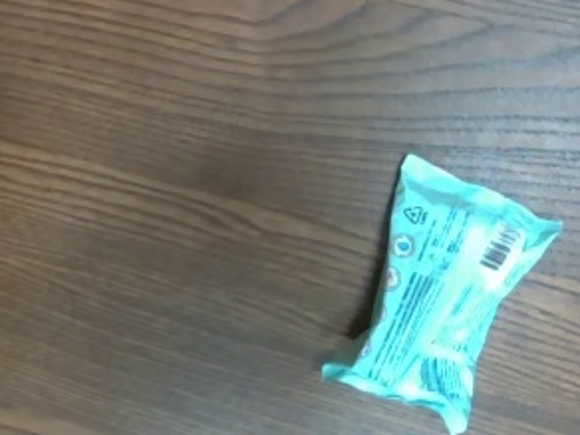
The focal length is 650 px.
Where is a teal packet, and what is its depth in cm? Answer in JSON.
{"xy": [469, 241], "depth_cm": 32.7}
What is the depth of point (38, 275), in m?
0.400
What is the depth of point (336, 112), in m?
0.355
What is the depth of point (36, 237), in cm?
39.7
